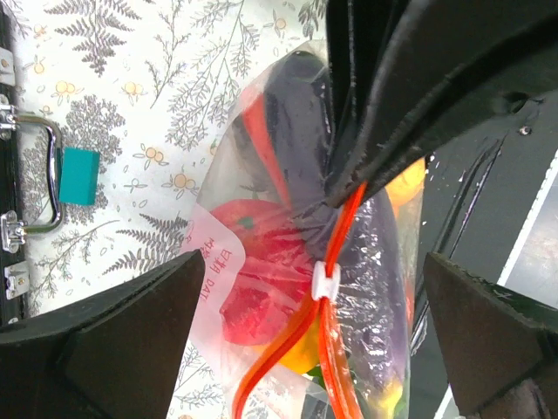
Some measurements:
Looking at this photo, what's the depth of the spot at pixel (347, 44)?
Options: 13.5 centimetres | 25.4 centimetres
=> 13.5 centimetres
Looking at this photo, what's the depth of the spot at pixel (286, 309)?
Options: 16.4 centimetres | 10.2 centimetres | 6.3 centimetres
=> 16.4 centimetres
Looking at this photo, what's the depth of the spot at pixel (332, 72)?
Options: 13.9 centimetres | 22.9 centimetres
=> 13.9 centimetres
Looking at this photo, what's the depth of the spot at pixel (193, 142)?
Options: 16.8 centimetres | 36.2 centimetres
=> 36.2 centimetres
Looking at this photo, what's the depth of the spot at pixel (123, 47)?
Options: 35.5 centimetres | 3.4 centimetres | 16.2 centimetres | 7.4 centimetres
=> 35.5 centimetres
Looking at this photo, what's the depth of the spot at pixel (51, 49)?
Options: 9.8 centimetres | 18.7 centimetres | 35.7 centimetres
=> 35.7 centimetres
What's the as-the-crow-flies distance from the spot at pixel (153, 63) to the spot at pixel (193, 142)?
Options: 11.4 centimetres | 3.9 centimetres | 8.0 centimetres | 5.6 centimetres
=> 8.0 centimetres
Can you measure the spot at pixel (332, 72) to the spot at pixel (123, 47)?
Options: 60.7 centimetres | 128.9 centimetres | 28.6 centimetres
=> 28.6 centimetres
